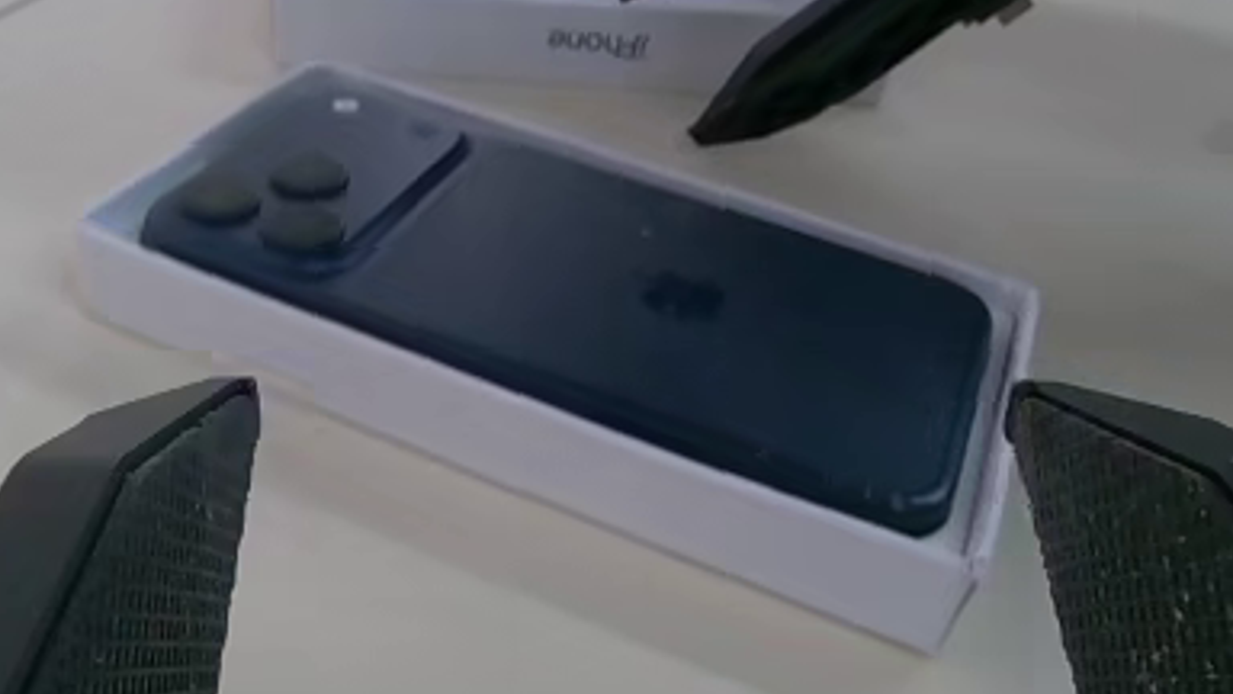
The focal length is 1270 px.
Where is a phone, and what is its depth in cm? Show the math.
Position in the image: (682, 281)
Endpoints: (213, 159), (974, 423)
Apparent size = √((974 − 213)² + (423 − 159)²) = 805 px
Actual size ≈ 15.4 cm
Depth = focal length × actual size / apparent size = 1270 × 15.4 / 805 = 24.3 cm
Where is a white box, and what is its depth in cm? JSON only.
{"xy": [894, 586], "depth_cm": 19.9}
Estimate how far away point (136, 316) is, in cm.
24.4
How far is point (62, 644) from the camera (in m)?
0.065
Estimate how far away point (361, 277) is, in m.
0.230
